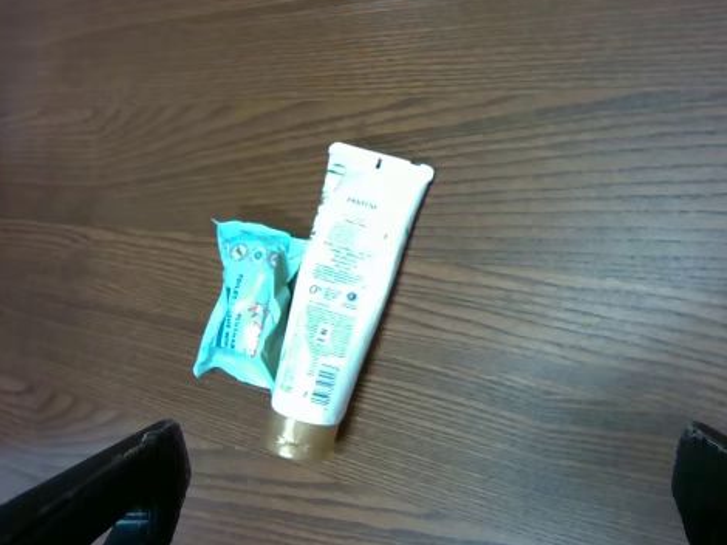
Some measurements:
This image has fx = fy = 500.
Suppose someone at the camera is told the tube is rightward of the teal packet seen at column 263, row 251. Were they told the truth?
Yes.
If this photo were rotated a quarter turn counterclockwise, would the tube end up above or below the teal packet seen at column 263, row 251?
Above.
